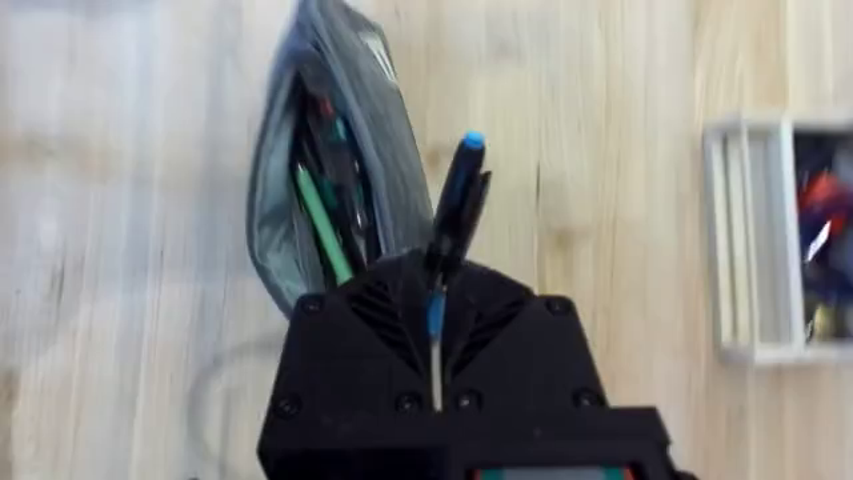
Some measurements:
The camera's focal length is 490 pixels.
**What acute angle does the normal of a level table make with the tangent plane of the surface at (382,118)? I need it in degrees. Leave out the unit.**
38

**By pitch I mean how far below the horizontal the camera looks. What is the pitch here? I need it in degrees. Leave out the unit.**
81

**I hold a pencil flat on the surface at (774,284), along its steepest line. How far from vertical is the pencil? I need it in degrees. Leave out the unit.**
12

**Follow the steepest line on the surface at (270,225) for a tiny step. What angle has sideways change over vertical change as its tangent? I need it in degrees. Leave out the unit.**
23

